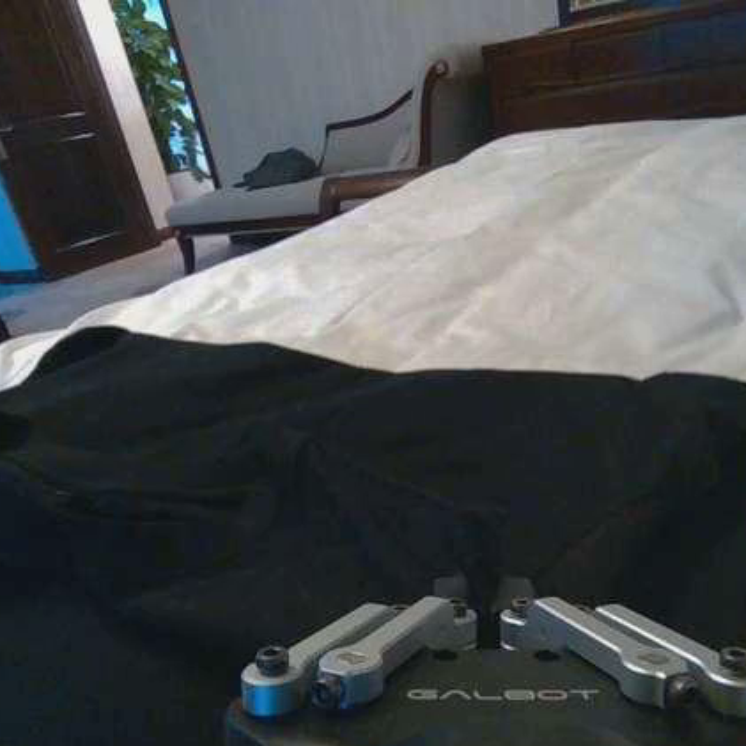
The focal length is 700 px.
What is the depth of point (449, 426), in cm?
35.2
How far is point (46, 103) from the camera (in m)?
4.242
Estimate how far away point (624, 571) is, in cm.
25.6
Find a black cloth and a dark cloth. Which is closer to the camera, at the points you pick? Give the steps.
Black cloth: pixel (160, 509), depth ≈ 30.2 cm
Dark cloth: pixel (282, 167), depth ≈ 382.7 cm
Comparison: 30.2 < 382.7
Closer: black cloth
